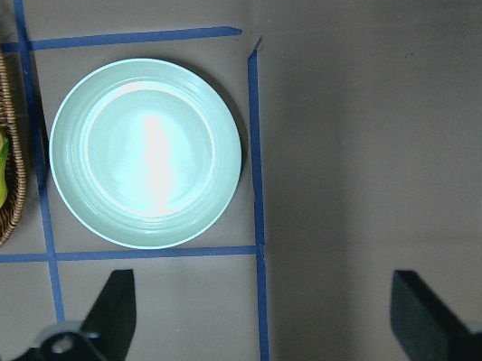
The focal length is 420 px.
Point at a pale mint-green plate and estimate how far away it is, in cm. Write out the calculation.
Pixel: (146, 149)
Opposite edges: (50, 145), (240, 162)
Apparent size = sqrt((240 - 50)**2 + (162 - 145)**2) = 191 px
Actual size ~ 19.4 cm
Distance from the camera = focal length * actual size / apparent size = 420 * 19.4 / 191 = 42.7 cm
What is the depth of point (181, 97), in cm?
43.1
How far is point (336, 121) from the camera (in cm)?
43.8
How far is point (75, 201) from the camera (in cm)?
44.3
